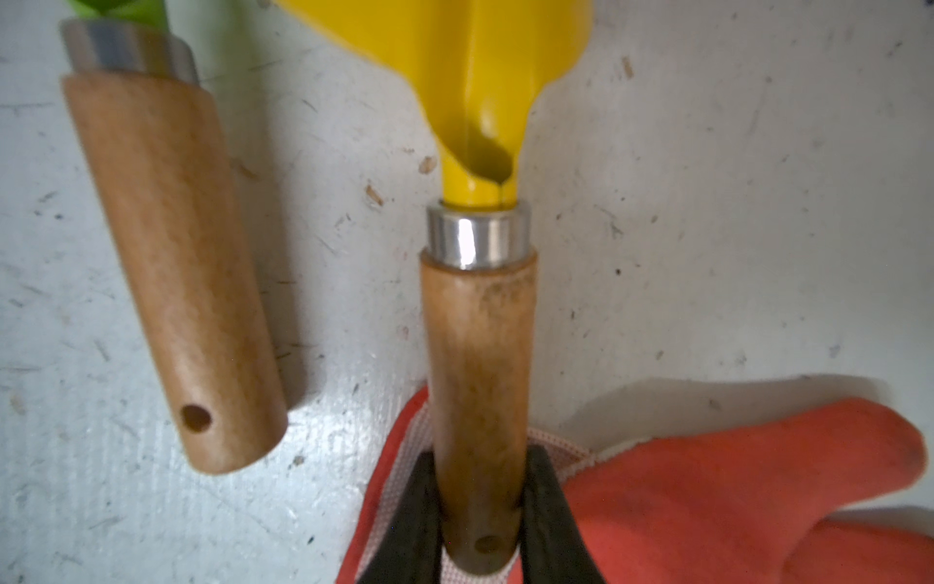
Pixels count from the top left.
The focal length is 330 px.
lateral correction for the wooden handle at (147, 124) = left
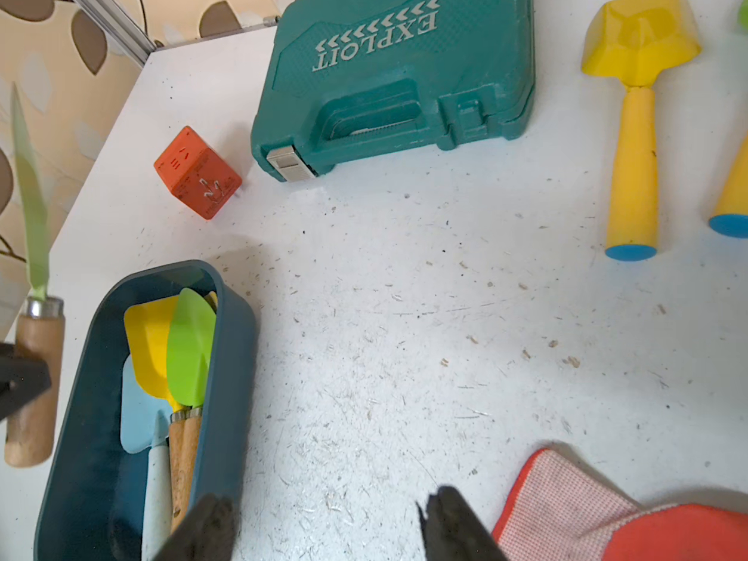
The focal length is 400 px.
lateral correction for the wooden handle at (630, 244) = right
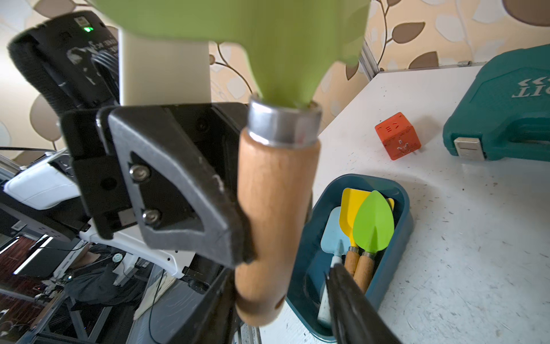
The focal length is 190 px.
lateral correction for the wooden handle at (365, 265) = right
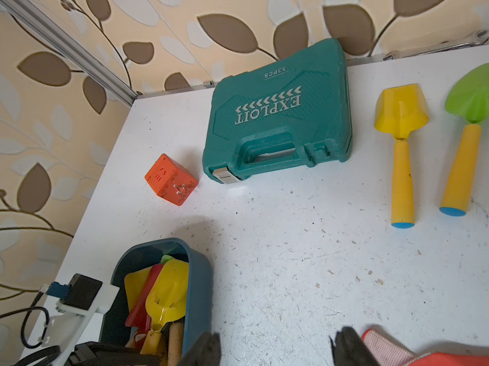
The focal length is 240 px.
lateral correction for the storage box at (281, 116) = right
